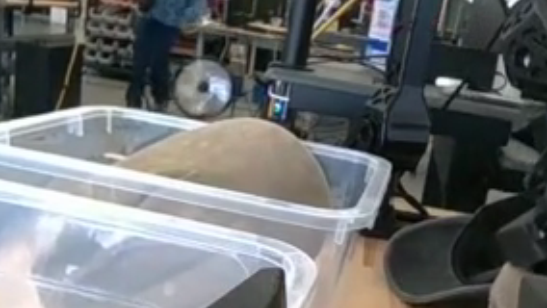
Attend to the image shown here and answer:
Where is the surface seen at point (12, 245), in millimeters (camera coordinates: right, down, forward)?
(-137, 49, 350)

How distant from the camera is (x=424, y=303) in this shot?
487 millimetres

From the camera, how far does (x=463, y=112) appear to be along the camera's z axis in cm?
84.2

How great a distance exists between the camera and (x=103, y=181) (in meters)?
0.352

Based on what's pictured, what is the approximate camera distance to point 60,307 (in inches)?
13.87

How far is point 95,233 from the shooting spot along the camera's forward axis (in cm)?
32.7

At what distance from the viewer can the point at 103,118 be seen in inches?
18.89

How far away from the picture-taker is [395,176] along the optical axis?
0.724 meters

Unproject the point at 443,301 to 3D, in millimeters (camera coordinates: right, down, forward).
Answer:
(140, 121, 494)

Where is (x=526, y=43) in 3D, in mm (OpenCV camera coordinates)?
(191, -84, 455)

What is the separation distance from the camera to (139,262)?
1.059 ft

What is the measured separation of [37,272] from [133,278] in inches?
2.33

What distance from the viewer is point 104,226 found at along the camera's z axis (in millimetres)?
322
